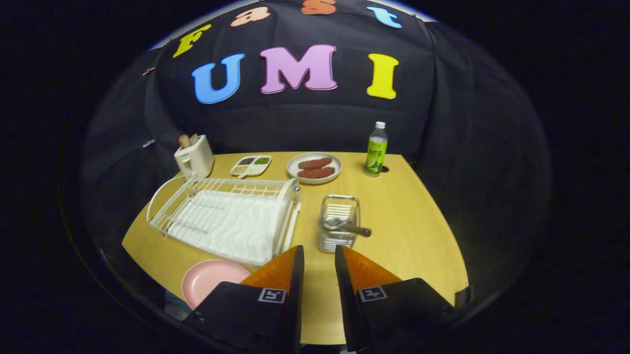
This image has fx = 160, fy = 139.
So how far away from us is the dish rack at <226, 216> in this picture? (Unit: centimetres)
Around 37.9 cm
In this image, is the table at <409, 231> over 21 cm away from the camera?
Yep
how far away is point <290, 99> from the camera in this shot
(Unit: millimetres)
Around 680 mm
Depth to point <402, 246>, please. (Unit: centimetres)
Around 29.2 cm
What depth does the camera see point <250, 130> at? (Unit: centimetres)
Around 76.5 cm
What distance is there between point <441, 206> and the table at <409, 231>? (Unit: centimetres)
Around 65.9 cm
